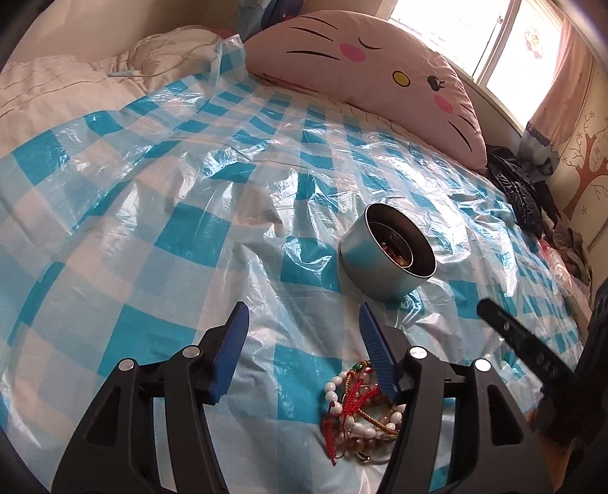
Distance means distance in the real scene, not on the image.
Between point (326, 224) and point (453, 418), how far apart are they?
238 millimetres

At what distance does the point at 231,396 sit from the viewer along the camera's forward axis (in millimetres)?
112

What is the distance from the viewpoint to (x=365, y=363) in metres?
0.157

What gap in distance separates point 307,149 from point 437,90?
27.48 inches

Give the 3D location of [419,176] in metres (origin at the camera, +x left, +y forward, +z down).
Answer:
(-0.283, 0.498, -0.172)

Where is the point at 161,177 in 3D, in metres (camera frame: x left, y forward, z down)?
(0.143, 0.201, -0.072)

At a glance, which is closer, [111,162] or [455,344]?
[111,162]

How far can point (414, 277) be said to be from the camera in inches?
7.56

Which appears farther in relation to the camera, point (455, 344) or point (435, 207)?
point (435, 207)

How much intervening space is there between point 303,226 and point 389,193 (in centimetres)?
20.7

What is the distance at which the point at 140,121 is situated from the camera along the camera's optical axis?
0.239 m

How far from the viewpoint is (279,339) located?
152 millimetres

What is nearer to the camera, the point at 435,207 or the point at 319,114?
the point at 435,207

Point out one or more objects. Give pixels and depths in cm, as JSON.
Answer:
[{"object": "bed", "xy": [125, 212], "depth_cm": 15.7}]

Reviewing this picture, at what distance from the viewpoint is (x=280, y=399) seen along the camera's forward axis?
0.114 m

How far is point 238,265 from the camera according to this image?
0.610 feet

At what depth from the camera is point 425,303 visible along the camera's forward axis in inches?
9.34

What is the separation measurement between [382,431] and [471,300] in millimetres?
237
